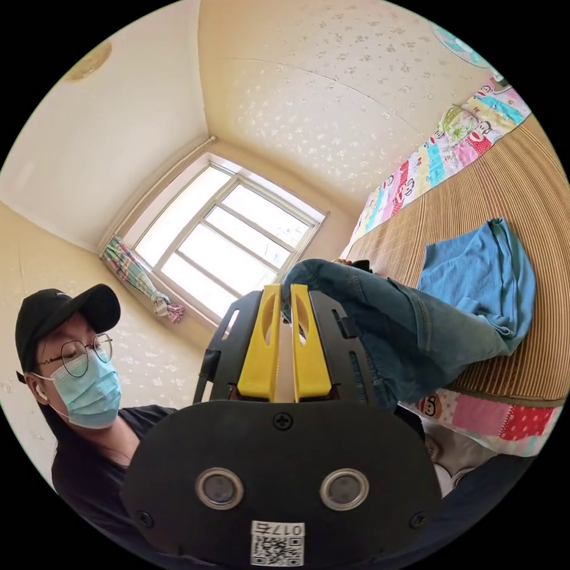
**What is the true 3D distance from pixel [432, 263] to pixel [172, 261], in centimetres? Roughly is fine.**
259 centimetres

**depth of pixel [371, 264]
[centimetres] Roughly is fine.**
90 centimetres

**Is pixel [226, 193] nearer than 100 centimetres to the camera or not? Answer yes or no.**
no

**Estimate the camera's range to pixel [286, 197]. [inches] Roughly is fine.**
88 inches

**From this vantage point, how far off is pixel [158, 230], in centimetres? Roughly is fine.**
212 centimetres

